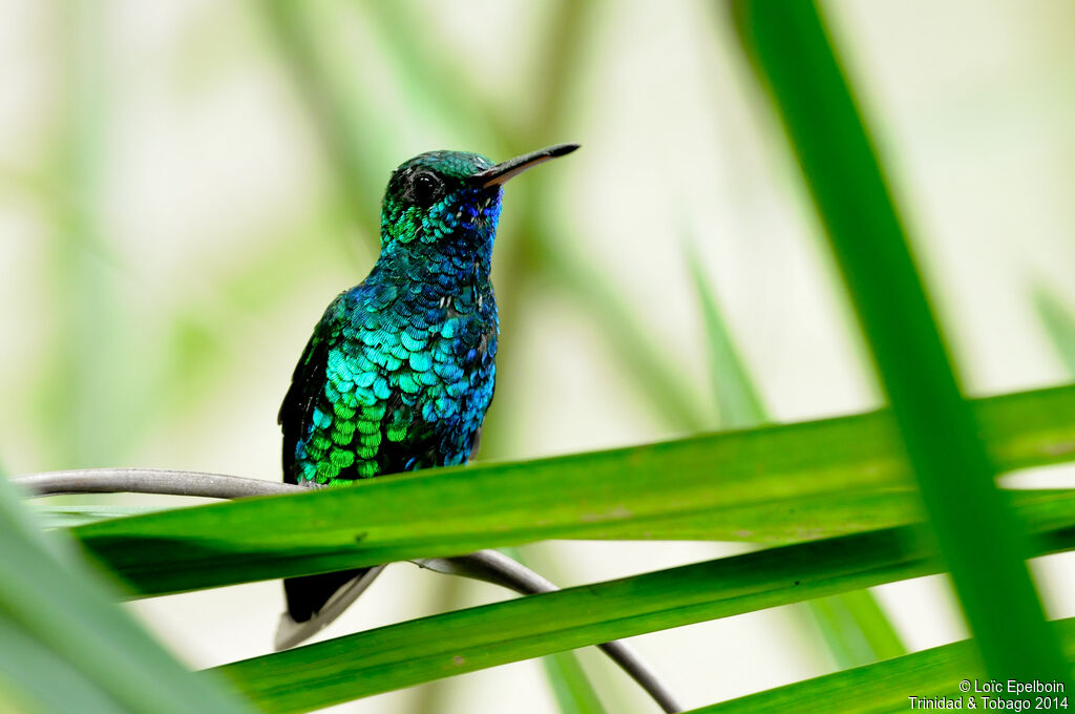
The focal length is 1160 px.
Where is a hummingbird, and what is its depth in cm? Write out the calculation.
Pixel: (401, 355)
Opposite edges: (280, 648), (479, 158)
Span in the image = √((479 - 280)² + (648 - 158)²) = 529 px
Real span ≈ 7.5 cm
Distance = focal length · real span / span in the image = 1160 · 7.5 / 529 = 16.4 cm
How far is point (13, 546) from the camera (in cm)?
7.3
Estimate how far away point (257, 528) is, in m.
0.090
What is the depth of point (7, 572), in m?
0.072
